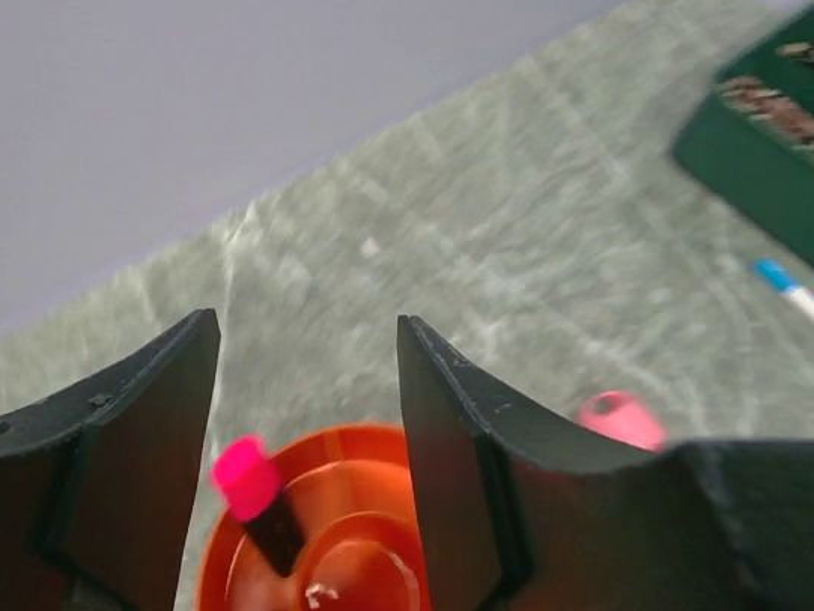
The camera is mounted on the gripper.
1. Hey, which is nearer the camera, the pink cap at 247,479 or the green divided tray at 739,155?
The pink cap sits closer.
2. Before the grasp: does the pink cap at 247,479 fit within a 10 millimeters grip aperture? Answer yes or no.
No.
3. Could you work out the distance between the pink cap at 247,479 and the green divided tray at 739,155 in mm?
The distance is about 468 millimeters.
